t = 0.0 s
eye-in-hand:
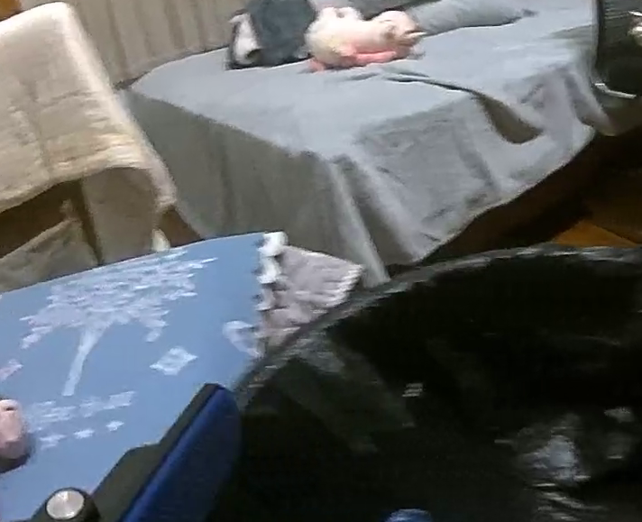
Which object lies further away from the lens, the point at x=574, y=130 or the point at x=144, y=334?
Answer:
the point at x=574, y=130
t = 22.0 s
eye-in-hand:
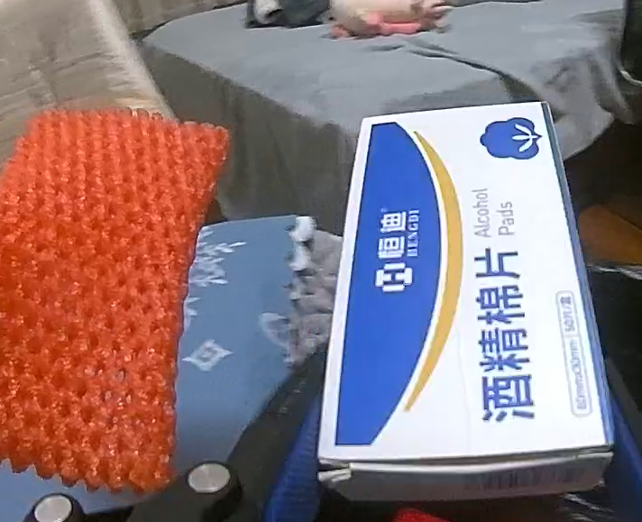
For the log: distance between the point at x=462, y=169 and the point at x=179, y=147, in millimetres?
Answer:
115 mm
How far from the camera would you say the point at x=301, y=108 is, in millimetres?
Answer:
990 mm
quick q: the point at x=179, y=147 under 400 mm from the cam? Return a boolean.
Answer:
true
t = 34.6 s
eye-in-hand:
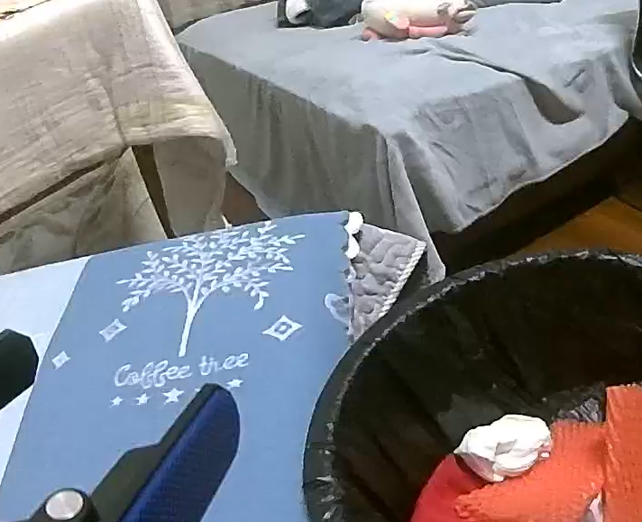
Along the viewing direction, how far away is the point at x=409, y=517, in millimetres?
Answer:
375 mm
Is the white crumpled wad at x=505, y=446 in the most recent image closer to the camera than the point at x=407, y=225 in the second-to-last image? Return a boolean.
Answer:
false
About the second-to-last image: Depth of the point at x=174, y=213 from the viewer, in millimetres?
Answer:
187 mm
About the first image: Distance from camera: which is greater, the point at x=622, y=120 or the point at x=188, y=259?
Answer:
the point at x=622, y=120
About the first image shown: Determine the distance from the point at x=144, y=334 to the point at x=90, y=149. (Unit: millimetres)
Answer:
452 mm
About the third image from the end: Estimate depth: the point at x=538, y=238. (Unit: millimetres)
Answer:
1234 mm
